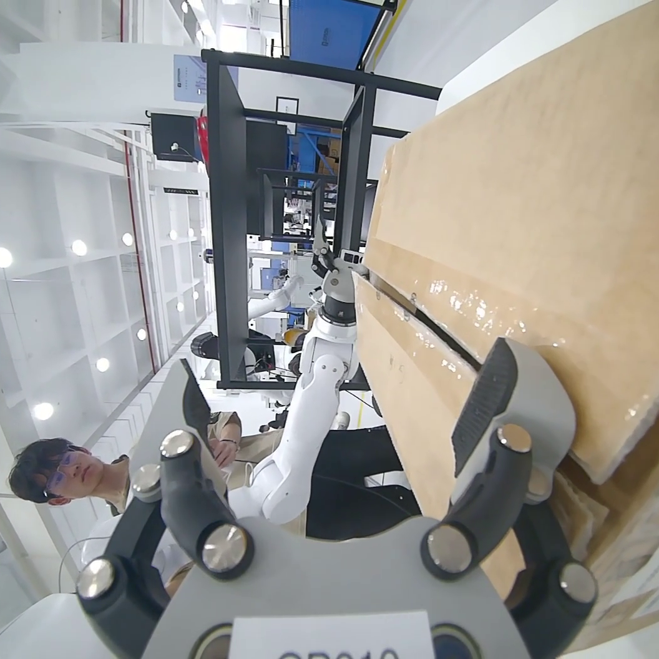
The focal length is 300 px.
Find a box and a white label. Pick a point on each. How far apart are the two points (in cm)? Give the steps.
Box: at (603, 193), depth ~ 7.8 cm
White label: at (375, 634), depth ~ 4.5 cm
Offset across the image ~ 10.8 cm
Depth offset = 7.8 - 4.5 = 3.3 cm
Distance = sqrt(offset across the image**2 + depth offset**2) = sqrt(10.8**2 + 3.3**2) = 11.3 cm
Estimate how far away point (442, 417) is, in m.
0.17
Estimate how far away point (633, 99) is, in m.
0.07
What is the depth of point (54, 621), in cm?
31.8
